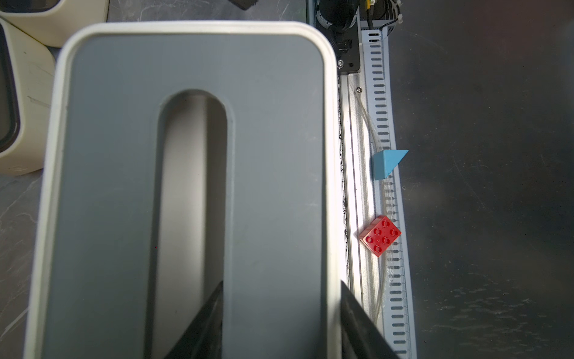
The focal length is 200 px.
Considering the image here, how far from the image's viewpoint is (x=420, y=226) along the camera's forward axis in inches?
12.66

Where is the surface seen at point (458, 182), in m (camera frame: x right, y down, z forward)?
(0.271, 0.003, 0.329)

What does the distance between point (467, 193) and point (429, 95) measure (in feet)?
0.521

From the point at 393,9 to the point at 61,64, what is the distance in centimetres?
44.9

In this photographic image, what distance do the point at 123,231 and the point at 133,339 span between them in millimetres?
40

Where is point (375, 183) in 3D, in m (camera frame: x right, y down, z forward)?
(0.140, 0.006, 0.328)

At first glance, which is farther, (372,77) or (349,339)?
(372,77)

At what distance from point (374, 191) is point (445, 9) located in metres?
0.326

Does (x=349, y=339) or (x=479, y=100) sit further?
(x=479, y=100)

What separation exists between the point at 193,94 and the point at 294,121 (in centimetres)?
4.8

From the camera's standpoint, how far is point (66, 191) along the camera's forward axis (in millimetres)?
84

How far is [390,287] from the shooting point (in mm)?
313

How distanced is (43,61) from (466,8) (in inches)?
27.38

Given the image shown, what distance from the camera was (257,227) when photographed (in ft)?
0.276

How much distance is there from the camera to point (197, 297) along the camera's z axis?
90 mm

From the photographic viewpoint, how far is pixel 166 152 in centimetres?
9.2

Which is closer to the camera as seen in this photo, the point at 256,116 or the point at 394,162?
the point at 256,116

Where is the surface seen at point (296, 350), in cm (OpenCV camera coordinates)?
(0.4, 6.2, 8.1)

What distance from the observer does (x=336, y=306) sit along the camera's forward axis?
0.269 feet

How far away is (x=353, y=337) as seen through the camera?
0.239ft

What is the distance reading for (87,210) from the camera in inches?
3.29
